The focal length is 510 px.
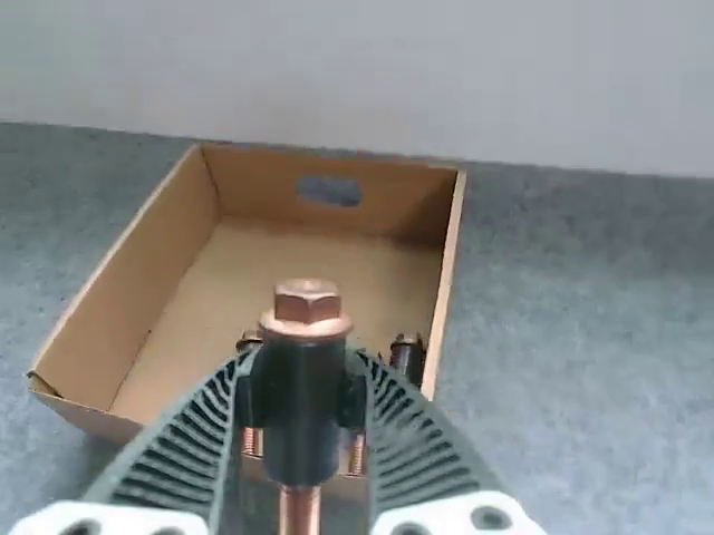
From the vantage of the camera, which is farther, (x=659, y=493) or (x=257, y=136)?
(x=257, y=136)

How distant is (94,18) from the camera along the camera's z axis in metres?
0.402

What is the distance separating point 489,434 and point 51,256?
1.072 ft

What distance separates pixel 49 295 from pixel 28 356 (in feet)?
0.157

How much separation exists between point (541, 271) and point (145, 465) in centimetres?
28.8

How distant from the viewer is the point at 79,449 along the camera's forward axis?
0.912 feet

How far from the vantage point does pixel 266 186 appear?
1.156 feet

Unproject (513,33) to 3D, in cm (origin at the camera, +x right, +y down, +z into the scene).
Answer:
(10.8, -14.7, 33.4)

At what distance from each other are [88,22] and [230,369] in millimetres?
405

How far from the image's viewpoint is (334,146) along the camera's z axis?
43.4cm

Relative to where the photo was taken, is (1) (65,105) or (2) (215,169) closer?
(2) (215,169)

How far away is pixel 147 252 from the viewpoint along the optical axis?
0.305 meters

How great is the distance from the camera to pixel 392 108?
1.301ft

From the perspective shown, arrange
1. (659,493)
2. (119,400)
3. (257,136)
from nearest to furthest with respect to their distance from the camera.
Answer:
(659,493)
(119,400)
(257,136)

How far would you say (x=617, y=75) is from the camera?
0.336 metres

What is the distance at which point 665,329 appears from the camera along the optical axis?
288 mm

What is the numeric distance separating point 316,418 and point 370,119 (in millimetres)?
329

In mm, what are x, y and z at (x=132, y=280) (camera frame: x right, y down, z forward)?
(-126, 13, 294)

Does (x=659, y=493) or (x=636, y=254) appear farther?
(x=636, y=254)

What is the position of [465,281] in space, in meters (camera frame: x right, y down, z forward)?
(0.075, 0.015, 0.325)

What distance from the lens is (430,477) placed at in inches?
3.30

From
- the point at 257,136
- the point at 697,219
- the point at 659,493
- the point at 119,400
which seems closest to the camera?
the point at 659,493

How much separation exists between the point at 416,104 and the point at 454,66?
4.1 centimetres
